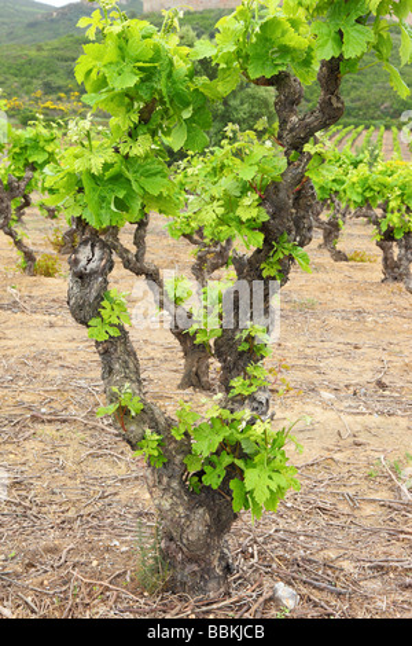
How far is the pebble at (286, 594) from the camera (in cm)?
259.8
